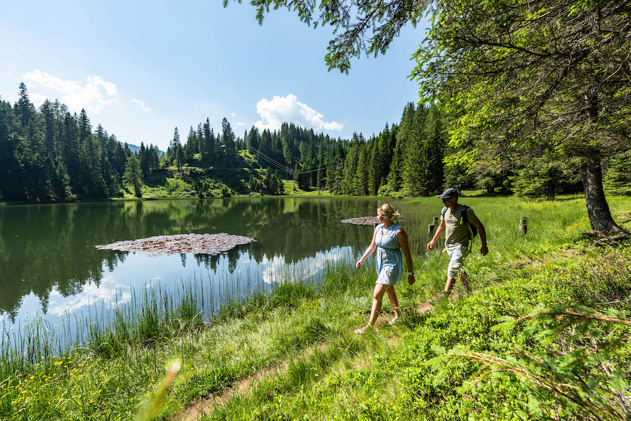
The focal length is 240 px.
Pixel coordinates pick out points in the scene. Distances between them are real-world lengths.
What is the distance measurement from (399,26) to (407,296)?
593 centimetres

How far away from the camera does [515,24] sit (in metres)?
3.97

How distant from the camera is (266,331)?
18.0 ft

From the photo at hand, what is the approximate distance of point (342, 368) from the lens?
11.2 feet

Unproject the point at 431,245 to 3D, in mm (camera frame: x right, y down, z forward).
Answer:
(2619, 785, 5441)

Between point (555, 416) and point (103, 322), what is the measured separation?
32.1ft

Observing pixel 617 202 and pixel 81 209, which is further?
pixel 81 209

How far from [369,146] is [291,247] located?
65.5 m

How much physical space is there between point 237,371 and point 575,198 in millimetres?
31819

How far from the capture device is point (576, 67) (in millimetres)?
3994

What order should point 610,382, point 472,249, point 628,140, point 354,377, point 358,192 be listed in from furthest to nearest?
point 358,192 > point 472,249 > point 628,140 > point 354,377 > point 610,382

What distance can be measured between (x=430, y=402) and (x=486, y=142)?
6.10 metres

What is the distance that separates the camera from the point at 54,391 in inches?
152

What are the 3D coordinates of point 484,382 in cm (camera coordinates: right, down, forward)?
(150, 152, 213)

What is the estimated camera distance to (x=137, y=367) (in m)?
4.72

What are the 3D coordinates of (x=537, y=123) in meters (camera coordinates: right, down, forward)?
(4.53, -1.77, 4.89)

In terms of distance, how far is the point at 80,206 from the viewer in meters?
56.6

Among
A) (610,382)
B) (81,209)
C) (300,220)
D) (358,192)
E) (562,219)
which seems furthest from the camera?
(358,192)

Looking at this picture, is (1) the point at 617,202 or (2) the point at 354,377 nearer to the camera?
(2) the point at 354,377

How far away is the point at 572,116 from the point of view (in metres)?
4.82

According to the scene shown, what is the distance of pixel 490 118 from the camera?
5.16m

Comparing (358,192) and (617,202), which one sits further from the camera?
(358,192)

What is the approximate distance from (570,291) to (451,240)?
2.07 metres
